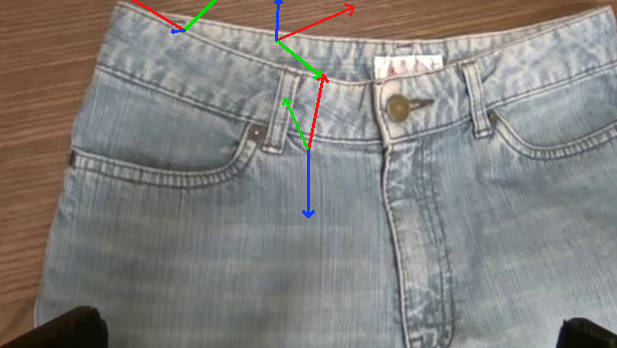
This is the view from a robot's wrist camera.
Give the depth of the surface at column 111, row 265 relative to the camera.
28.9 cm
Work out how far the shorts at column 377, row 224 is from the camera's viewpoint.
30.8 cm
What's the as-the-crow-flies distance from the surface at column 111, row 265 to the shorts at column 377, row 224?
16.5 cm
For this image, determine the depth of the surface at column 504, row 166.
32.3 cm
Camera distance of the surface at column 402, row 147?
31.0 cm
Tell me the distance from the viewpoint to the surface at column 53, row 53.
29.1 cm
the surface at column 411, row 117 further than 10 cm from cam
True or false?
true
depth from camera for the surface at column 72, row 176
28.9 cm
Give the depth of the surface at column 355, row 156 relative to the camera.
30.9 cm
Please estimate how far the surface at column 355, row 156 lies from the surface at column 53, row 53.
19.5 cm
